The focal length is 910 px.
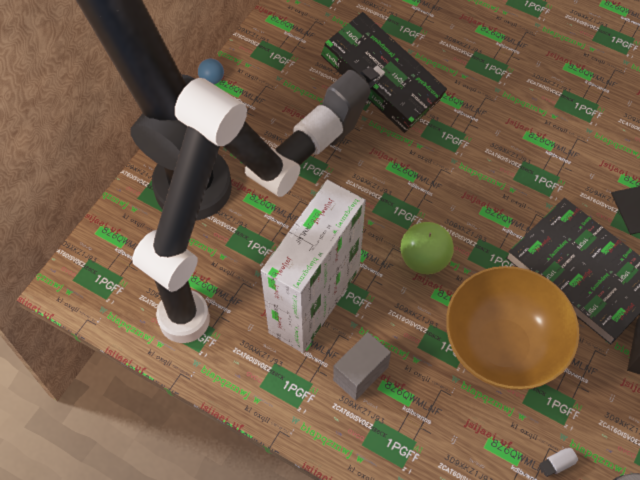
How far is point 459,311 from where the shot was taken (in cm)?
128.5

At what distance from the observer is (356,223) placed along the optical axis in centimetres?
119.2

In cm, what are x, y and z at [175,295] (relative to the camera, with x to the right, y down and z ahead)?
(-18.9, 7.3, 118.9)

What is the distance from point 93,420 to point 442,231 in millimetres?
935

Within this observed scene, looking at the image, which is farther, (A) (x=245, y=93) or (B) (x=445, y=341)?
(A) (x=245, y=93)

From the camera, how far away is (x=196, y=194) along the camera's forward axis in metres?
1.069

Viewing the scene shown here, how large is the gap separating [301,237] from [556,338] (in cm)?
40.2

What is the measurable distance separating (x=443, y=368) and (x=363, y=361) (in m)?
0.131

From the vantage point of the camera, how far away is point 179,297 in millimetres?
1199

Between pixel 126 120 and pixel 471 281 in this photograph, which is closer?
pixel 471 281

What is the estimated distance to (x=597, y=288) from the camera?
1.314m

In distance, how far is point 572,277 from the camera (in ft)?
4.339

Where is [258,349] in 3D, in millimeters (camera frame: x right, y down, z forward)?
(-87, 156, 1293)

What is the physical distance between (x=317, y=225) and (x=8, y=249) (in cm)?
58.2

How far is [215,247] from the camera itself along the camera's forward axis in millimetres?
1370

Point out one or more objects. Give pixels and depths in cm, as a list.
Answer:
- ball (211, 70): 148.1 cm
- block (361, 366): 121.7 cm

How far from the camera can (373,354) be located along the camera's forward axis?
1.225 m

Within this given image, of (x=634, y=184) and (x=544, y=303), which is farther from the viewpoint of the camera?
(x=634, y=184)
